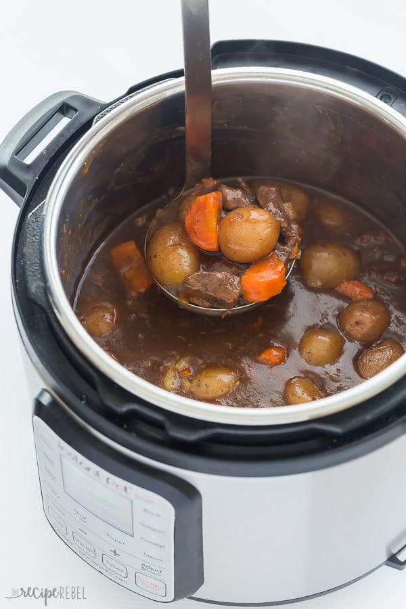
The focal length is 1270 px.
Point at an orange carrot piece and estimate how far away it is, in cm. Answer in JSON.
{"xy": [204, 221], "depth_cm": 87.7}
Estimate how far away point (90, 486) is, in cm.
74.2
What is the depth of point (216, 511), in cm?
73.5
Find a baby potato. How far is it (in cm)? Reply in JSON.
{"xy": [172, 254], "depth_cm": 87.9}
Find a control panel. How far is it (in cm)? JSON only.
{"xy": [106, 517], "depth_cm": 75.9}
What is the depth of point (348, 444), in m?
0.708
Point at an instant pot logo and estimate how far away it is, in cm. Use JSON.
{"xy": [101, 475], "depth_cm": 72.3}
